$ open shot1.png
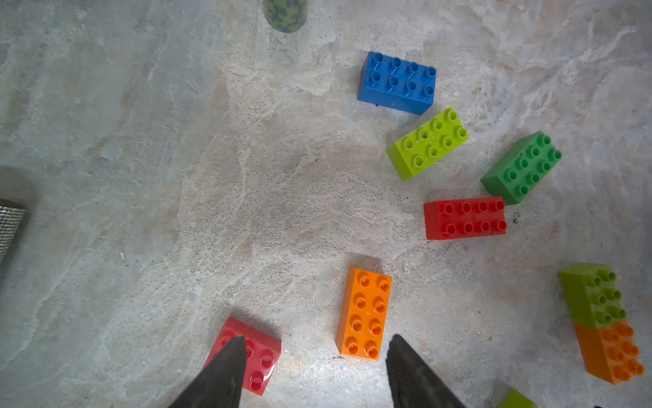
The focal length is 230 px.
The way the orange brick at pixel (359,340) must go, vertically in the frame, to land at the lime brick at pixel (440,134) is up.
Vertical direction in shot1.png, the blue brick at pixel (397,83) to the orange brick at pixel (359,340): down.
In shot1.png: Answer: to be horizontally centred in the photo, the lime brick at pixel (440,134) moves left.
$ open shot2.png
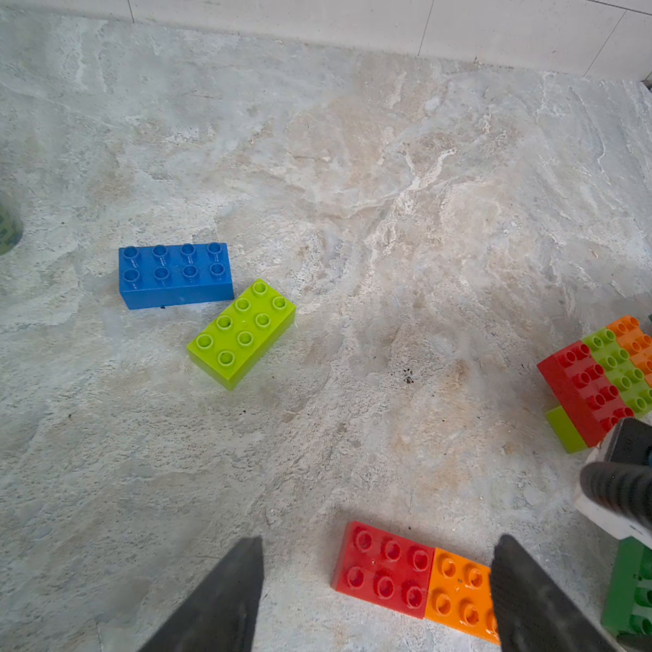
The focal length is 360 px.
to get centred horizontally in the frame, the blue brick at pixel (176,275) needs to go right.
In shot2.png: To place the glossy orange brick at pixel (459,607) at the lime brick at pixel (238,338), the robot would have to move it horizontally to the left in the image.
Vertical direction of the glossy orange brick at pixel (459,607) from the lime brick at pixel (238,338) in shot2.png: down
